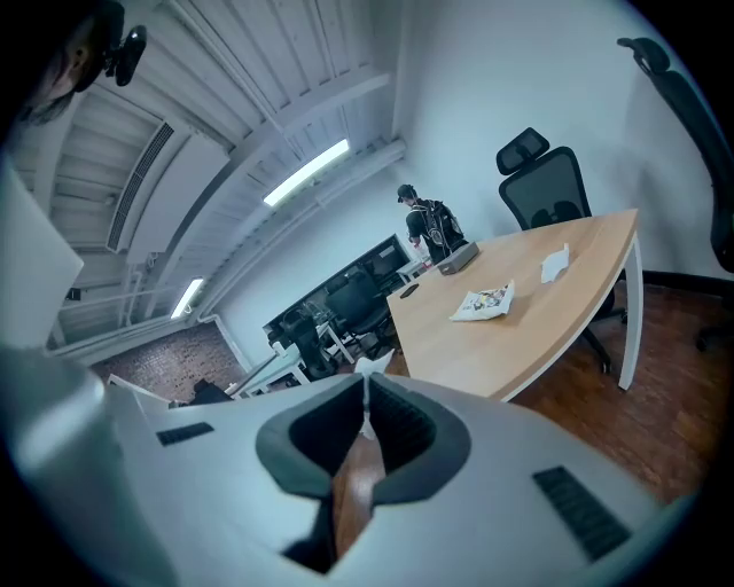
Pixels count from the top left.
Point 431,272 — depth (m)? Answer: Looking through the camera, point 431,272 is about 1.19 metres away.
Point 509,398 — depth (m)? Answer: Looking through the camera, point 509,398 is about 0.20 metres away.
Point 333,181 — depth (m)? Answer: Looking through the camera, point 333,181 is about 2.53 metres away.
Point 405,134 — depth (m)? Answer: Looking through the camera, point 405,134 is about 2.06 metres away.
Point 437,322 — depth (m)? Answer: Looking through the camera, point 437,322 is about 0.51 metres away.
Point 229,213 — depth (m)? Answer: Looking through the camera, point 229,213 is about 2.15 metres away.
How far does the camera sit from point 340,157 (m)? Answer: Point 340,157 appears at a camera distance of 2.66 metres.
